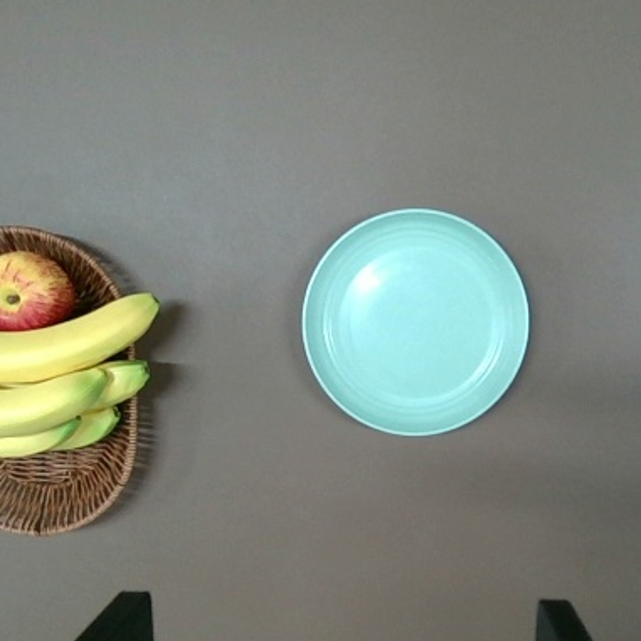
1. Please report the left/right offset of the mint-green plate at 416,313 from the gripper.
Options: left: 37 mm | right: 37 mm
right: 37 mm
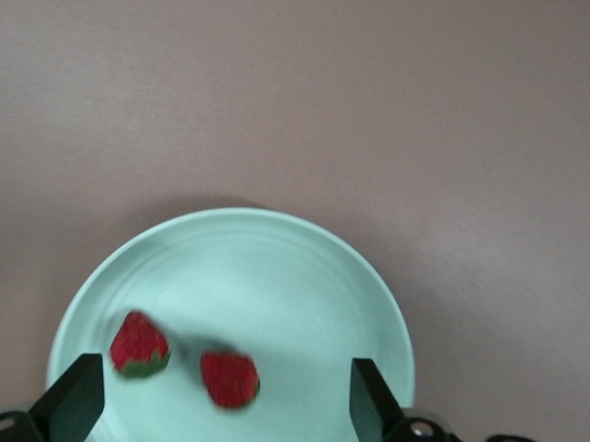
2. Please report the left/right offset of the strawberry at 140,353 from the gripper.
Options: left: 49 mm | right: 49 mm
left: 49 mm
